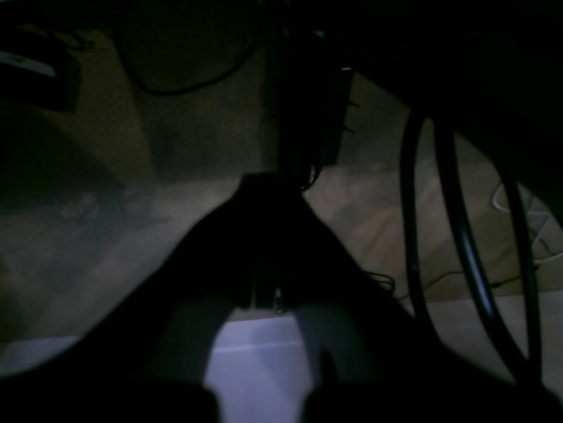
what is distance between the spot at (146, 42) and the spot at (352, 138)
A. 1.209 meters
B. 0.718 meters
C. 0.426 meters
C.
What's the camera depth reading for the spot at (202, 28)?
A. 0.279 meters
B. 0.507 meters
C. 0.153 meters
B.
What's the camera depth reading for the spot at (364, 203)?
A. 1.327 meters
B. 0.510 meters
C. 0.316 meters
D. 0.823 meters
D.
